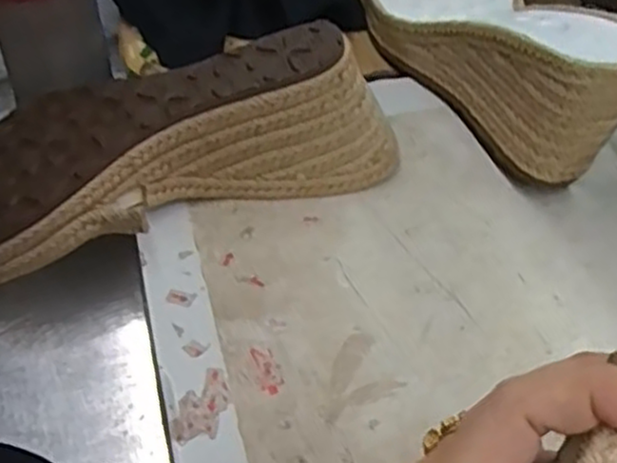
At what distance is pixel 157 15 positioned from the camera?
44.8cm

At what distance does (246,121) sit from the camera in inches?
13.20

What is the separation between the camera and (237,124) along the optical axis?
0.34 m

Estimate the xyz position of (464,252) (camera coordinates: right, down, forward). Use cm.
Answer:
(6.9, 1.0, 33.9)

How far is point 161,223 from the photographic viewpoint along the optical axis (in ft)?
1.13

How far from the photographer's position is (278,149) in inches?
13.63

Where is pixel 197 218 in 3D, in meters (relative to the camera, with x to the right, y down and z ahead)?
(-0.053, -0.006, 0.350)

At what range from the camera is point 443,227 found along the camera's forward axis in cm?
35.2

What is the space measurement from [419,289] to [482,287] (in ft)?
0.09

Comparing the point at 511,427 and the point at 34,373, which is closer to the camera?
the point at 511,427

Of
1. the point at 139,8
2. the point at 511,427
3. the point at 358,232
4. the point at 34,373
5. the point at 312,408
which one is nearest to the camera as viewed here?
the point at 511,427

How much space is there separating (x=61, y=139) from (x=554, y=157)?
0.22 m

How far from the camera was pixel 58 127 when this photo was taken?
339 mm

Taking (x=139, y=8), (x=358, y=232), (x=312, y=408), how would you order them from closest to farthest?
1. (x=312, y=408)
2. (x=358, y=232)
3. (x=139, y=8)

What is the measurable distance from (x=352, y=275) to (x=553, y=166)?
0.338ft

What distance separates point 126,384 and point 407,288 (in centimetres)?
12.8

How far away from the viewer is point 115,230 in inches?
12.79

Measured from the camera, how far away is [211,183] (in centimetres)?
35.1

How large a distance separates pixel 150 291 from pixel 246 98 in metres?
0.09

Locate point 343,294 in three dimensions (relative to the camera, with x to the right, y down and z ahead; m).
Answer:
(0.015, 0.028, 0.325)

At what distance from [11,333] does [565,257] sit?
10.01 inches

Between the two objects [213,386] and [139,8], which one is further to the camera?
[139,8]
